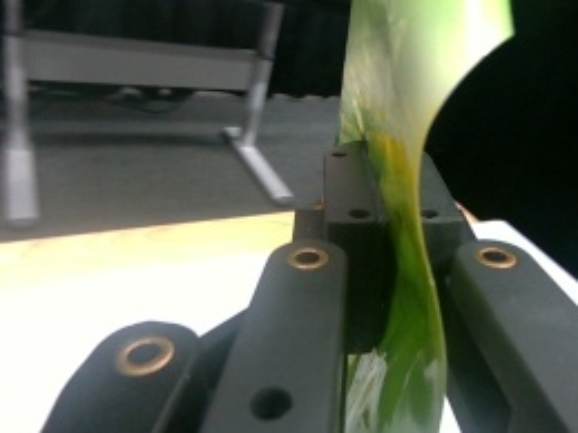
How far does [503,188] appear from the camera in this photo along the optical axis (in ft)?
4.351

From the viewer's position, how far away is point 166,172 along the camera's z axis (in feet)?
5.486

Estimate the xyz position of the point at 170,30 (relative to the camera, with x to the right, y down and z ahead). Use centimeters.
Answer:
(-45.1, -72.1, 188.6)

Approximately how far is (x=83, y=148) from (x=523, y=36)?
1400 millimetres

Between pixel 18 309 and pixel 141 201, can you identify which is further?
pixel 141 201

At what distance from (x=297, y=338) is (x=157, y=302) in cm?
30.7

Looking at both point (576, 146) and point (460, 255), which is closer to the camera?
point (460, 255)

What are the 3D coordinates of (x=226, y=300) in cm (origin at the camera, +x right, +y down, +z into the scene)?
(-4.5, 6.2, 37.3)

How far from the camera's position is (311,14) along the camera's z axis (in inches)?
85.19

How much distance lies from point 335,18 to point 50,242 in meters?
2.118

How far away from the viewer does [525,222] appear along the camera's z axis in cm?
127.9

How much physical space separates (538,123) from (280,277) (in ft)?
4.419

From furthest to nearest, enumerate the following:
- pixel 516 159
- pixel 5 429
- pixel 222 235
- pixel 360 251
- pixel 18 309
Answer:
pixel 516 159 > pixel 222 235 > pixel 18 309 > pixel 5 429 > pixel 360 251

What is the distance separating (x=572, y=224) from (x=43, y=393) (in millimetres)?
1235

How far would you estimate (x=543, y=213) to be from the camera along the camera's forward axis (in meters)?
1.229

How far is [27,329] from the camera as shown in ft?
1.000

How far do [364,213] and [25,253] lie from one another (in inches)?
13.68

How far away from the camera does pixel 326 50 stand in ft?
7.584

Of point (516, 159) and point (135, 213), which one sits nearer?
point (516, 159)

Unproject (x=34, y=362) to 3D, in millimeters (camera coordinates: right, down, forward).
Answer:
(-141, 81, 288)

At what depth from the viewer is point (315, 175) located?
187.5 cm

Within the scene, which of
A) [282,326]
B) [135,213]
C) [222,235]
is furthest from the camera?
[135,213]

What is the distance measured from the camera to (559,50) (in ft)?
3.745
